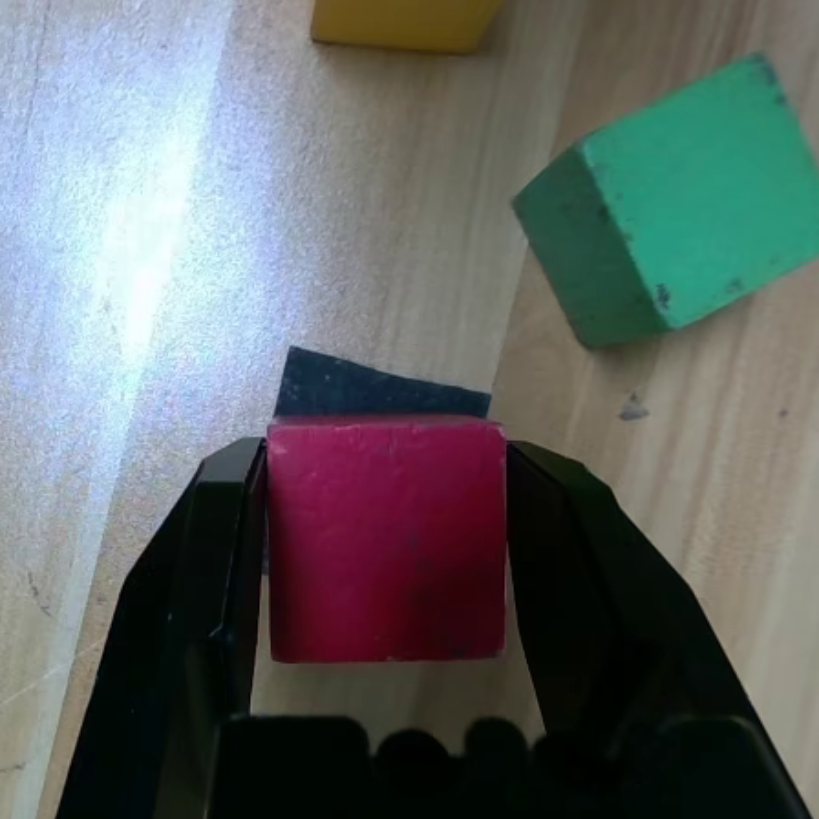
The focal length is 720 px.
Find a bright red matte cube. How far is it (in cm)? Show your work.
Position in the image: (386, 538)
Edge pixels: (386, 417), (386, 660)
Size in pixels = 660 - 417 = 243 px
Actual size ≈ 4.3 cm
Depth = focal length × actual size / size in pixels = 720 × 4.3 / 243 = 12.7 cm
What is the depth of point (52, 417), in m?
0.170
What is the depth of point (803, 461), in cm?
17.6
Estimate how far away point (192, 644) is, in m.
0.078
